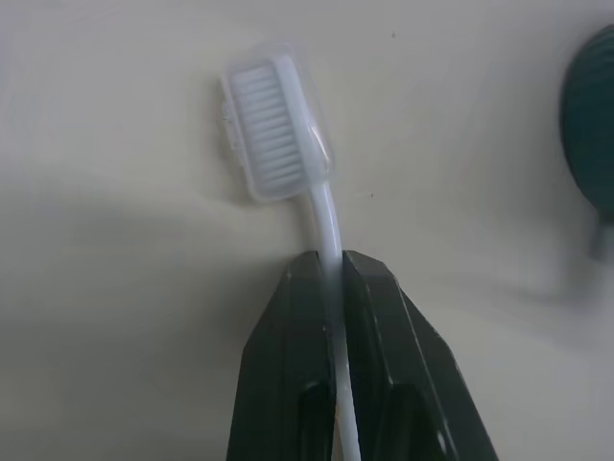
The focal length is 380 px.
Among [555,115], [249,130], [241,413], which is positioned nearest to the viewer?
[241,413]

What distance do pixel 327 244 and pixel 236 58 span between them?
53 millimetres

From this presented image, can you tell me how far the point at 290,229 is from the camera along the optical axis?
99mm

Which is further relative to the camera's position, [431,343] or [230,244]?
[230,244]

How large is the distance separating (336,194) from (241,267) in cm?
3.2

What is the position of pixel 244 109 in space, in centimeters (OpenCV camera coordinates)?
(-1.5, -2.8, 8.7)

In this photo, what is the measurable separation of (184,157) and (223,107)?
0.053ft

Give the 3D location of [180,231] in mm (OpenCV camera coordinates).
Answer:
(-31, 0, 94)

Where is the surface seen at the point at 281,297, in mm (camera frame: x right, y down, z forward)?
(-5, 12, 70)

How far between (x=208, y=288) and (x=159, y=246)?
1.6 centimetres

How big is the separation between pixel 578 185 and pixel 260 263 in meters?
0.111

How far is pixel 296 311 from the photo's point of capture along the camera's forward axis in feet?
0.219

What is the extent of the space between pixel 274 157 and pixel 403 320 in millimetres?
46

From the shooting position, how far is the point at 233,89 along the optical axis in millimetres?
87

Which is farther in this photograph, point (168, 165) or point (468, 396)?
point (168, 165)

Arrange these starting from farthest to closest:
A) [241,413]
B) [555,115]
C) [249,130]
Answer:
[555,115], [249,130], [241,413]

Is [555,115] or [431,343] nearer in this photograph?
[431,343]

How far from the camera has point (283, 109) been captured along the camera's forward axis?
0.088 metres

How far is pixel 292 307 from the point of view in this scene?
6.7 cm

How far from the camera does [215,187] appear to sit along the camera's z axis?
0.095 metres

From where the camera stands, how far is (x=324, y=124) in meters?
0.101

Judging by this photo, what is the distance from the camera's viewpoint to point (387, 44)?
0.341ft

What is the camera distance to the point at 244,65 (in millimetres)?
87
